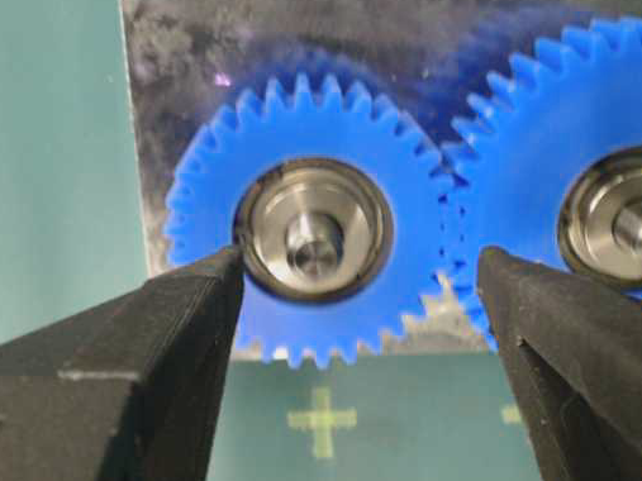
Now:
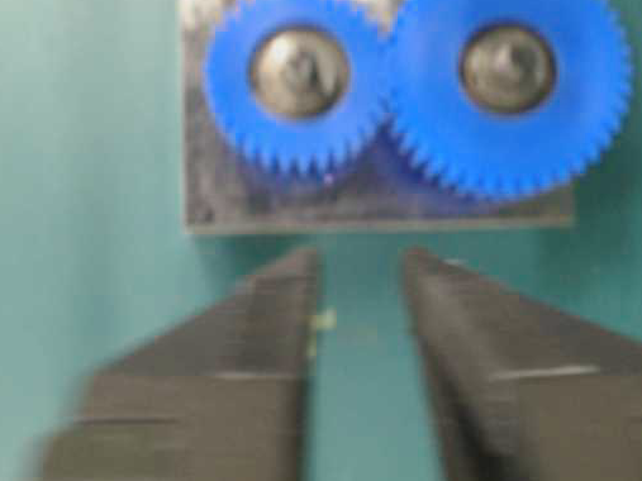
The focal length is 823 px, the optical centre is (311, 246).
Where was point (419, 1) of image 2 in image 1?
[508, 123]
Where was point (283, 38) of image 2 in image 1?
[289, 181]
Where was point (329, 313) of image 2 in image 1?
[350, 408]
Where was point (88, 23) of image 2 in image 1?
out of view
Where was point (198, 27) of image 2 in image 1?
[154, 78]
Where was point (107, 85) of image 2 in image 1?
[32, 126]
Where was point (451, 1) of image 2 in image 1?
[559, 121]
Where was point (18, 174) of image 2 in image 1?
out of view
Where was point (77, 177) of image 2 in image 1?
[9, 252]
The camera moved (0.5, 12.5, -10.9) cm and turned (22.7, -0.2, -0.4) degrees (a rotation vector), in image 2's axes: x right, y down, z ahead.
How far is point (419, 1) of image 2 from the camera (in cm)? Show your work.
Match in image 1: (508, 123)
Lens distortion: small
Corrected for the turn = (508, 123) rotated by (-22.7, 0.2, 0.4) degrees = (515, 456)
Shift in y = 456 − 1 = 455 px
Pixels from centre = 456 − 246 = 210 px
Depth = (focal length × move down − pixels from centre × move ahead) ÷ shift = (823 × 12.5 − 210 × (-10.9)) ÷ 455 = (10287.5 − (-2289)) ÷ 455 = 12576.5 ÷ 455 = 27.6 cm
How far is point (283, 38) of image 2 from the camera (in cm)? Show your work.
Match in image 1: (289, 181)
Lens distortion: small
Corrected for the turn = (289, 181) rotated by (-22.7, 0.2, 0.4) degrees = (290, 516)
Shift in y = 516 − 38 = 478 px
Pixels from centre = 516 − 246 = 270 px
Depth = (focal length × move down − pixels from centre × move ahead) ÷ shift = (823 × 12.5 − 270 × (-10.9)) ÷ 478 = (10287.5 − (-2943)) ÷ 478 = 13230.5 ÷ 478 = 27.7 cm
